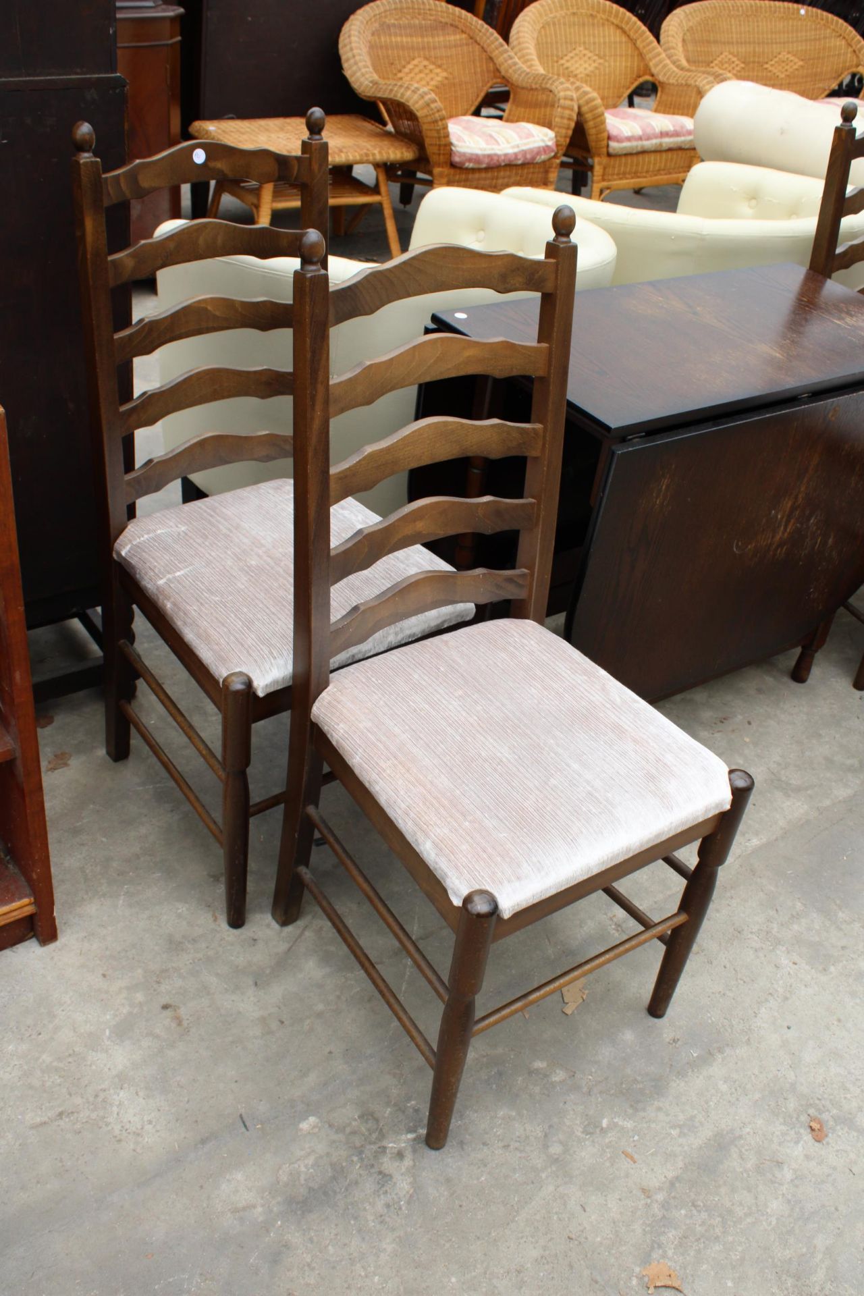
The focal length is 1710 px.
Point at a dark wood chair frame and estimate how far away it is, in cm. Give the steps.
Position in the image: (428, 597)
Endpoints: (408, 259), (441, 1141)
Size in the image = √((441 − 408)² + (1141 − 259)²) = 883 px
Actual size ≈ 97.2 cm
Depth = focal length × actual size ÷ size in the image = 1710 × 97.2 ÷ 883 = 188.2 cm
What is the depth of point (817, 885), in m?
2.375
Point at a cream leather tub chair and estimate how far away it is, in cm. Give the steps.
Position in the image: (352, 336)
Endpoints: (165, 421), (588, 223)
Size in the image = √((588 − 165)² + (421 − 223)²) = 467 px
Actual size ≈ 68.5 cm
Depth = focal length × actual size ÷ size in the image = 1710 × 68.5 ÷ 467 = 250.8 cm
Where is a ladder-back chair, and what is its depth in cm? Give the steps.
Position in the image: (480, 694)
Endpoints: (403, 259), (442, 1141)
Size in the image = √((442 − 403)² + (1141 − 259)²) = 883 px
Actual size ≈ 96.4 cm
Depth = focal length × actual size ÷ size in the image = 1710 × 96.4 ÷ 883 = 186.7 cm
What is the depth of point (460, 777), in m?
1.820
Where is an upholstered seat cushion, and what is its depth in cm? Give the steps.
Position in the image: (514, 760)
Endpoints: (316, 705), (720, 810)
Size in the image = √((720 − 316)² + (810 − 705)²) = 417 px
Actual size ≈ 45.4 cm
Depth = focal length × actual size ÷ size in the image = 1710 × 45.4 ÷ 417 = 186.2 cm
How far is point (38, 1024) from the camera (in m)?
2.008
